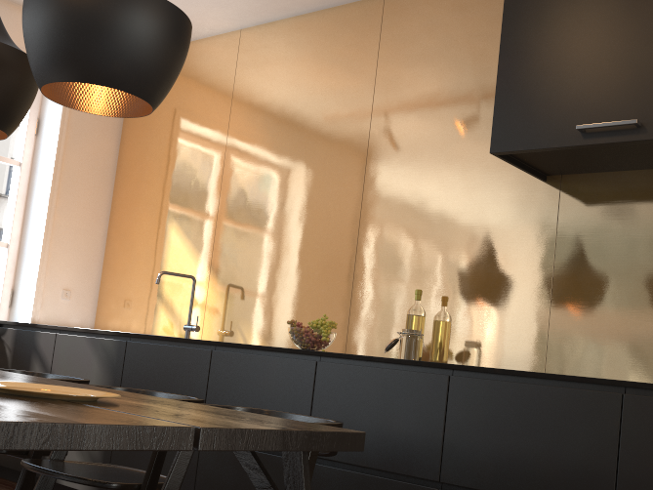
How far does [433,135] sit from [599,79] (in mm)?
1127

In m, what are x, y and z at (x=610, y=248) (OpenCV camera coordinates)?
(1.16, 0.01, 3.52)

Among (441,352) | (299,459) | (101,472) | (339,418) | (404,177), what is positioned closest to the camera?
(299,459)

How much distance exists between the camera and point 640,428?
2620 millimetres

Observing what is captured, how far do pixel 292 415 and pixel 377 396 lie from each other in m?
0.64

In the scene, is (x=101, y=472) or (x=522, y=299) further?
(x=522, y=299)

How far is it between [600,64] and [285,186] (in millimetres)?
2037

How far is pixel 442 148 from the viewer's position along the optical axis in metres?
4.15

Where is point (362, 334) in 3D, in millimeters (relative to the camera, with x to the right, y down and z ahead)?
(178, 442, 4246)

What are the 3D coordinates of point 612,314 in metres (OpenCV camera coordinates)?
(1.15, 0.28, 3.46)

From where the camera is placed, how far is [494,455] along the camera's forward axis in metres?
2.91

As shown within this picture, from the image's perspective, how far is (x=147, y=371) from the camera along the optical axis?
415 centimetres

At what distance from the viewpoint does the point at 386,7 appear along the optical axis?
454 centimetres

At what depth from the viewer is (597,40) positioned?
10.5 feet

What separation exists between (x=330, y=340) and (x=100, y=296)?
7.97 feet

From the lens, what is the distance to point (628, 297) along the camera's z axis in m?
3.44

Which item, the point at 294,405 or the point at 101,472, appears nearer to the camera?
the point at 101,472

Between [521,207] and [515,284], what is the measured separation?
344 millimetres

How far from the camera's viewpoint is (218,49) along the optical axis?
5.36m

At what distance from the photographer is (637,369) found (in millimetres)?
3358

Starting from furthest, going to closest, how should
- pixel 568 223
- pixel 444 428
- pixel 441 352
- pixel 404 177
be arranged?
pixel 404 177
pixel 441 352
pixel 568 223
pixel 444 428

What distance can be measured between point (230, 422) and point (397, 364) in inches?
57.0
